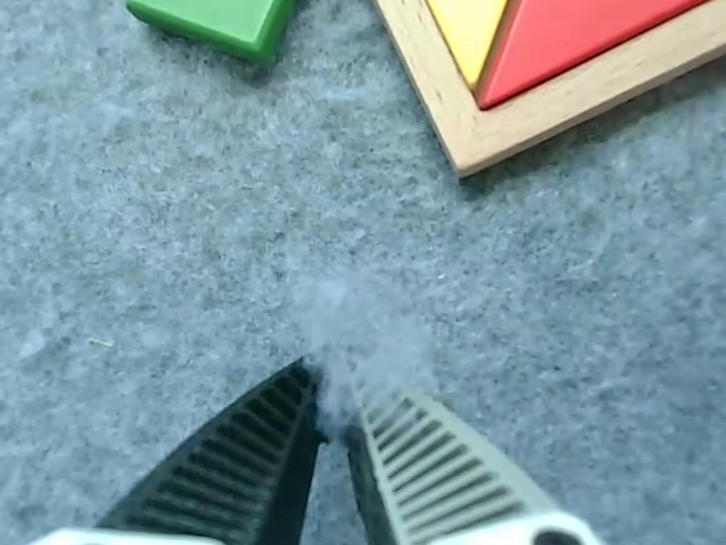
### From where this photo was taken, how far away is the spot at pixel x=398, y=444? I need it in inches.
4.0 in

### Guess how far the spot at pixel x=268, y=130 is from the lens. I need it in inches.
5.4 in

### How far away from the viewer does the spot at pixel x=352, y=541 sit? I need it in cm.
12.9 cm

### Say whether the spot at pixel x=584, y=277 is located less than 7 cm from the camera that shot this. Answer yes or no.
no

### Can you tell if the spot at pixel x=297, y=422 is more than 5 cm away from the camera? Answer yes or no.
yes

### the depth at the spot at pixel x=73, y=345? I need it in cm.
14.2 cm

